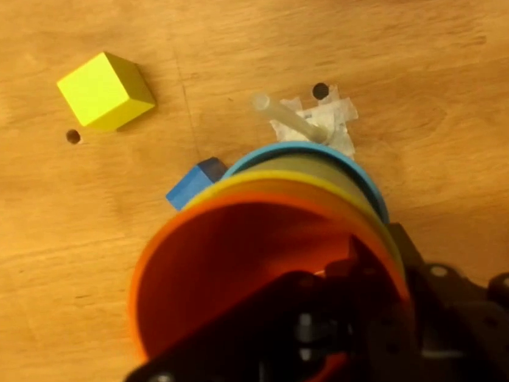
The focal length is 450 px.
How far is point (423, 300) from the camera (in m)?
0.122
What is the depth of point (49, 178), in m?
0.295
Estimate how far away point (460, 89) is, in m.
0.241
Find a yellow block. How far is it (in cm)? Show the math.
Pixel: (104, 93)
Opposite edges: (73, 112), (140, 72)
Apparent size = √((140 - 73)² + (112 - 72)²) = 78 px
True size ≈ 4.4 cm
Depth = focal length · true size / apparent size = 450 · 4.4 / 78 = 25.4 cm
